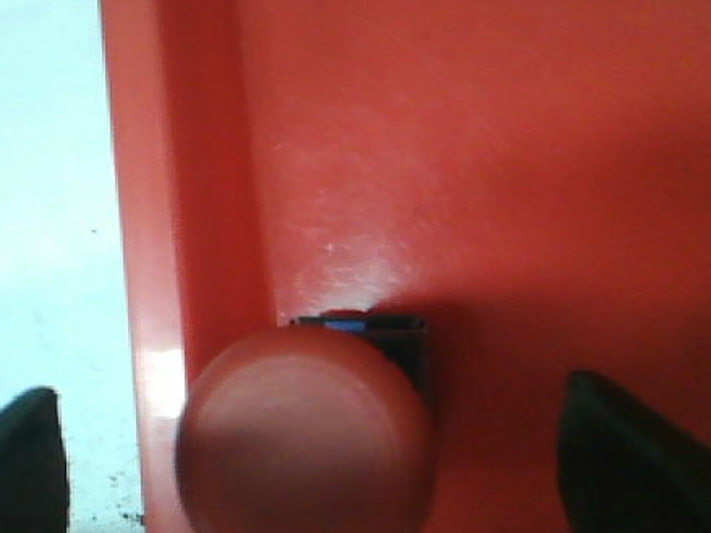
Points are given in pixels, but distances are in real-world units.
How far do you reckon the spot at pixel (x=629, y=143) is from the spot at pixel (x=504, y=467)?
Answer: Straight line: 7.7 cm.
Estimate the distance from the camera to the spot at pixel (x=604, y=229).
Answer: I'd say 18.1 cm.
Let me know the depth of the spot at pixel (x=559, y=294).
Answer: 18.2 cm, roughly.
depth of the spot at pixel (x=596, y=247)
Answer: About 18.1 cm.
the depth at the spot at pixel (x=480, y=151)?
Answer: The spot at pixel (x=480, y=151) sits about 18.5 cm away.
In this picture, how far from the camera is the spot at pixel (x=629, y=143)?
Answer: The spot at pixel (x=629, y=143) sits about 18.0 cm away.
